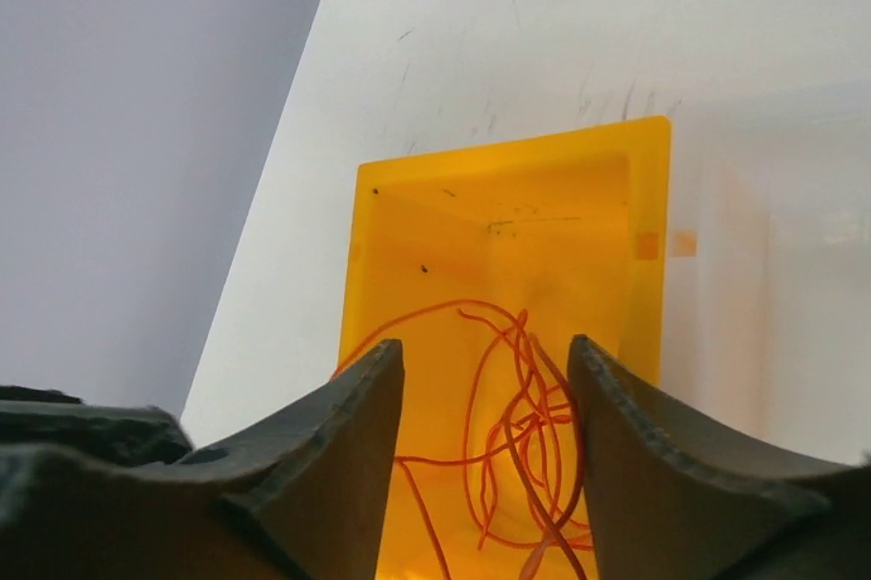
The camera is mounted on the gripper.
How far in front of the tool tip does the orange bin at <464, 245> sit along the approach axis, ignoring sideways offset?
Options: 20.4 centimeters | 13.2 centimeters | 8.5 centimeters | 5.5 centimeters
8.5 centimeters
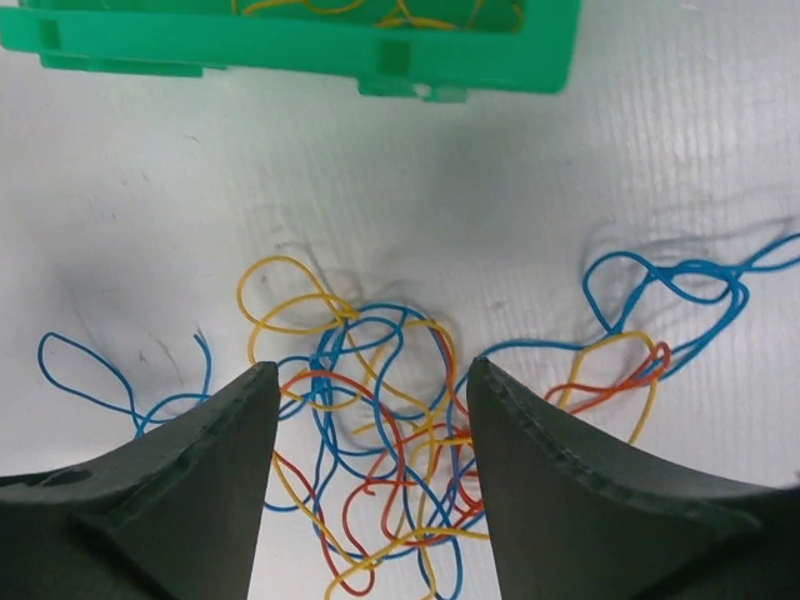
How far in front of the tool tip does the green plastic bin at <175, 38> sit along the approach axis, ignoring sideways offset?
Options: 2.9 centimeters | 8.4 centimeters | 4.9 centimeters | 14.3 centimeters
4.9 centimeters
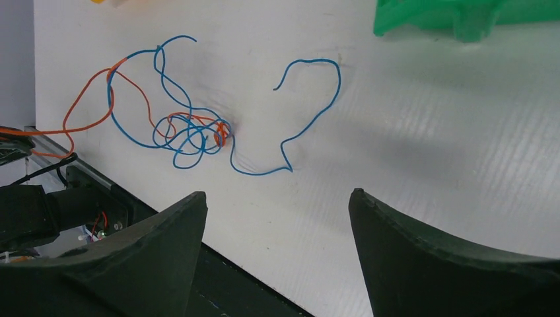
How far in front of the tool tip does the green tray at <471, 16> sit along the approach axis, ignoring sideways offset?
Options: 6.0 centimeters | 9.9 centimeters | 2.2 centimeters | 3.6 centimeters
6.0 centimeters
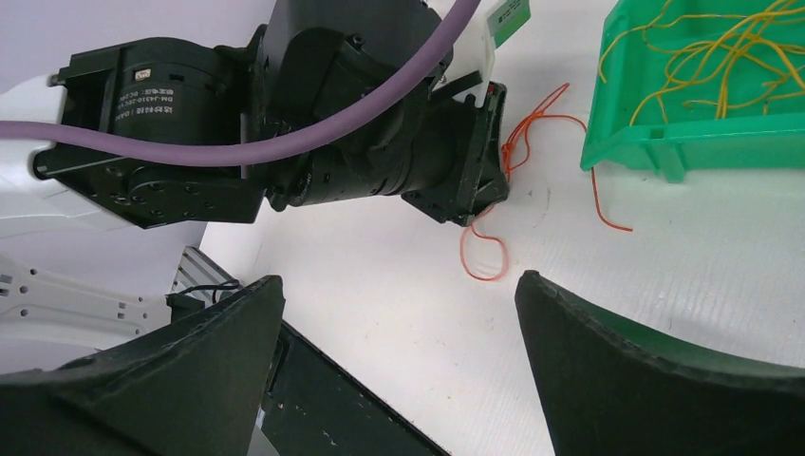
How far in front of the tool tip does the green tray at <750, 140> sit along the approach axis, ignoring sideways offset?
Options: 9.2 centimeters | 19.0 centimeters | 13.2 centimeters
9.2 centimeters
